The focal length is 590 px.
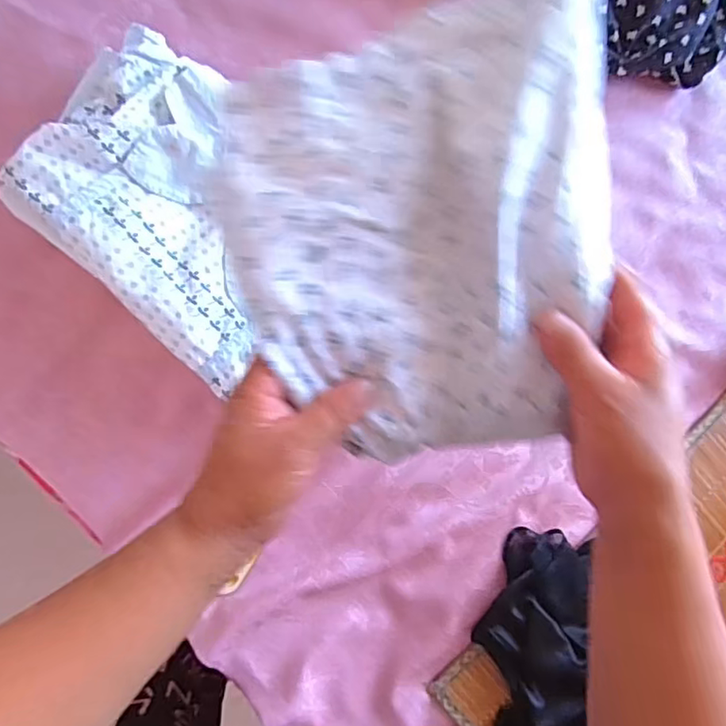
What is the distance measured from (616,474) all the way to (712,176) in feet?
1.558

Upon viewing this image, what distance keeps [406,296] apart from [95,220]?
0.961 ft

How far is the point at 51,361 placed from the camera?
0.531m

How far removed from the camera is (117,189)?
0.480m

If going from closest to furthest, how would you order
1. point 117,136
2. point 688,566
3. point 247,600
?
point 688,566 < point 117,136 < point 247,600

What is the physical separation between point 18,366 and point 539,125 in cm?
46.5

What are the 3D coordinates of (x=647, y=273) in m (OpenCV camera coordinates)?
(0.293, -0.091, 0.586)

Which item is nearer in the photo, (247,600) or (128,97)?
(128,97)

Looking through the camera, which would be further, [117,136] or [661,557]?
[117,136]

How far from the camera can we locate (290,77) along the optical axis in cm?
30.0

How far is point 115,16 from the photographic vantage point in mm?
534

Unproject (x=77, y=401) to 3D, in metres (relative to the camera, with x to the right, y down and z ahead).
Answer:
(-0.247, 0.035, 0.534)

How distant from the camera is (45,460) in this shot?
52.9 centimetres

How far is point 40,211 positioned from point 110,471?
0.737ft

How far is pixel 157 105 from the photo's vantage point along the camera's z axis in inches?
18.75

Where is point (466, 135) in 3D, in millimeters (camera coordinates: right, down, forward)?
(51, -110, 285)

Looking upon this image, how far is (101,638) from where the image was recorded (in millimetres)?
271

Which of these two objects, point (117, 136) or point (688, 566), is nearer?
point (688, 566)

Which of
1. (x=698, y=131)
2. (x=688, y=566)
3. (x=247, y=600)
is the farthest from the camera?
(x=698, y=131)

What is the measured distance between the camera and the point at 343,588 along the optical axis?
0.551 metres

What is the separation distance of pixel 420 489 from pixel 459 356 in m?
0.254

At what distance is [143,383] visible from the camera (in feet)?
1.775

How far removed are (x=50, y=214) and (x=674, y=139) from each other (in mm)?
588
